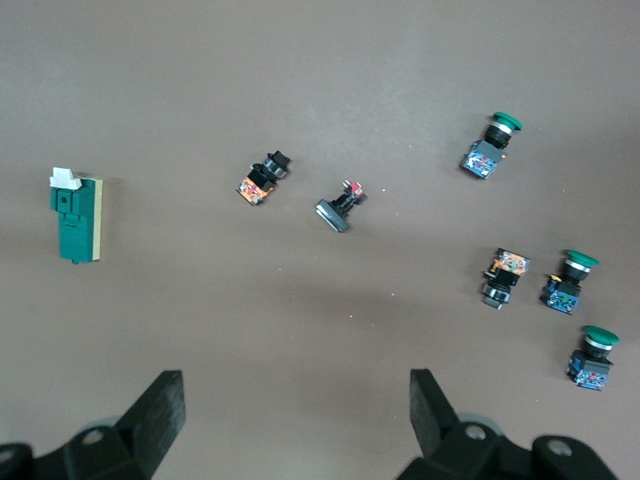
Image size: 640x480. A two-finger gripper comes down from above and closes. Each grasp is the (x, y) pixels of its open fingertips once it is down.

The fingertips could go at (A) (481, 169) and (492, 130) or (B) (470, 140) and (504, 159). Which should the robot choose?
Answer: B

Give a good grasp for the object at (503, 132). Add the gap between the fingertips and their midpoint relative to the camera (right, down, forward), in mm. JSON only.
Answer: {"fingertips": [[469, 135], [509, 159]], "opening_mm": 60, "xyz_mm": [213, -121, 494]}

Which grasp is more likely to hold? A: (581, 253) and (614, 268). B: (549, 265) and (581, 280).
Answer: B

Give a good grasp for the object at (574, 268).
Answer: [[538, 273], [583, 293]]

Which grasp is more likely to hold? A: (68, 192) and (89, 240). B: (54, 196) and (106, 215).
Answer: B

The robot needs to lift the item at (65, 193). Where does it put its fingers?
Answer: [[55, 214], [102, 218]]

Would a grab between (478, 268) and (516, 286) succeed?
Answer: Yes

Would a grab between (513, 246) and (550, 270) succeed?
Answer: No

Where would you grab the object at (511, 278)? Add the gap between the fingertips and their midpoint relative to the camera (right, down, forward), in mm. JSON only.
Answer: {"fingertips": [[473, 276], [534, 267]], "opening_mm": 81, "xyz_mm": [244, 41, 519]}

